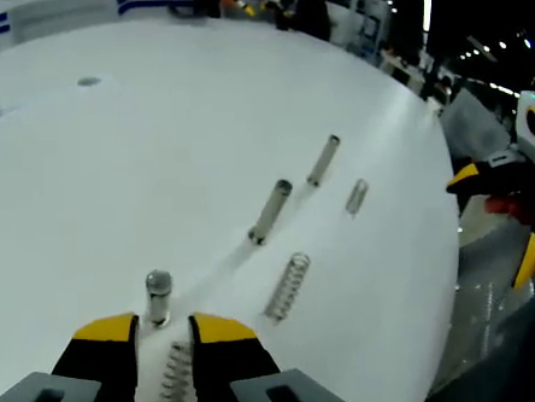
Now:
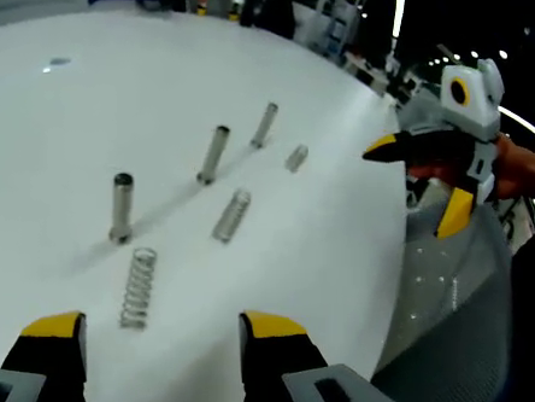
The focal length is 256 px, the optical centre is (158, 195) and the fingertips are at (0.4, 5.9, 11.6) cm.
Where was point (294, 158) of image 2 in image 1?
[355, 198]
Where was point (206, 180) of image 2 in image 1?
[259, 238]
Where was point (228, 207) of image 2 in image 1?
[284, 273]
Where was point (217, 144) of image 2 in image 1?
[275, 202]
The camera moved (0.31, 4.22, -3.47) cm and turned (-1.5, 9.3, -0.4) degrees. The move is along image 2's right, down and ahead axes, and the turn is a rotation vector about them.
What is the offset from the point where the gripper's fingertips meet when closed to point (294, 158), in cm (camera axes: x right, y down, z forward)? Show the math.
In image 1: (355, 198)
Lens distortion: too large to triangulate
Depth by eye ~ 27.3 cm
Right of the camera ~ 16.3 cm
Down from the camera ~ -4.3 cm
From the fingertips = (right, down, depth) - fingertips = (16.3, -4.3, 27.3) - (0.4, 5.9, 11.6) = (15.9, -10.2, 15.7) cm
Would the fingertips close on that exact spot? no
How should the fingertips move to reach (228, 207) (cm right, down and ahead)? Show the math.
In image 1: (284, 273)
Lens distortion: too large to triangulate
Depth by eye ~ 20.7 cm
Right of the camera = (x - centre x) * depth / focal length = (228 - 158) * 20.7 / 256 = 5.7 cm
Down from the camera = (y - centre y) * depth / focal length = (207 - 195) * 20.7 / 256 = 1.0 cm
From the fingertips = (right, down, depth) - fingertips = (5.7, 1.0, 20.7) - (0.4, 5.9, 11.6) = (5.3, -4.9, 9.1) cm
Would the fingertips close on that exact spot? no
